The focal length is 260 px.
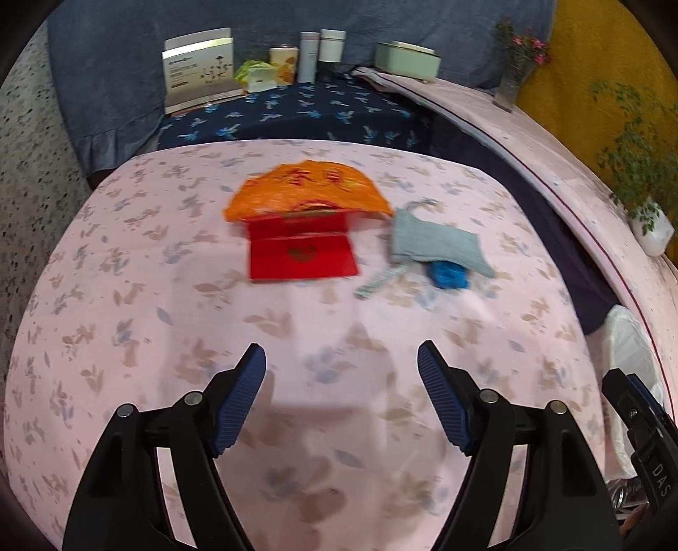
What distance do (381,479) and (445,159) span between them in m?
0.800

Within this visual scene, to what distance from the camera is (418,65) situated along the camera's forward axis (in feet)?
1.970

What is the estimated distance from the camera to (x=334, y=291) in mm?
197

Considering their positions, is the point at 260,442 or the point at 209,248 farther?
the point at 209,248

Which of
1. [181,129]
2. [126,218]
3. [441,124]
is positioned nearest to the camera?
[126,218]

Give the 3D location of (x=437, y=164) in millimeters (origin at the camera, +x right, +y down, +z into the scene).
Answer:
(144, -165, 344)

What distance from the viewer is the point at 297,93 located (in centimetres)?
58.6

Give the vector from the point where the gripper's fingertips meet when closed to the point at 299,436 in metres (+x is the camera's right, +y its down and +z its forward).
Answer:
(-0.024, 0.063, 0.004)

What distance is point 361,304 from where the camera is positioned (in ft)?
0.636

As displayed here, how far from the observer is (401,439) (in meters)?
0.137

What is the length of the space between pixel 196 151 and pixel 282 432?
380 mm

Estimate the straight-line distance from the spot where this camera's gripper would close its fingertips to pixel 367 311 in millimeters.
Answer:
64

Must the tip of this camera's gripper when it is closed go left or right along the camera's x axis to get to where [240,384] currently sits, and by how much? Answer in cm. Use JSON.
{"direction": "left", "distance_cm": 3.6}

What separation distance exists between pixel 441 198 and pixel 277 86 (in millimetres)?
651

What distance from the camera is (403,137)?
0.648 meters

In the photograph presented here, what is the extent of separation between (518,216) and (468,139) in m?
0.416

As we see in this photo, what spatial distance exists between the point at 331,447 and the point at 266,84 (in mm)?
817

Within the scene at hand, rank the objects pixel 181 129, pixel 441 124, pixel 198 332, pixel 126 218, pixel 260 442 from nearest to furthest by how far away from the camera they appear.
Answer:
pixel 260 442 < pixel 198 332 < pixel 126 218 < pixel 181 129 < pixel 441 124

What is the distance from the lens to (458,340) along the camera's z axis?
0.183 metres

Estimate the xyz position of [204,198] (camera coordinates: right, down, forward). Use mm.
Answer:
(-145, -82, 245)

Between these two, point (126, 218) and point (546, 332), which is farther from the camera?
point (126, 218)

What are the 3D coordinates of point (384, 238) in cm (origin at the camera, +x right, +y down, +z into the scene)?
(4.1, -3.4, 23.8)

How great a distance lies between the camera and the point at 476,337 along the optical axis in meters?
0.186

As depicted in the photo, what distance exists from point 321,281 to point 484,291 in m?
0.149

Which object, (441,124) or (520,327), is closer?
(520,327)

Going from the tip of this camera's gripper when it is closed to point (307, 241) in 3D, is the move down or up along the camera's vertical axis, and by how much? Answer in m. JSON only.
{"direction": "up", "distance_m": 0.064}

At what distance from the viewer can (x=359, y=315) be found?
0.616 feet
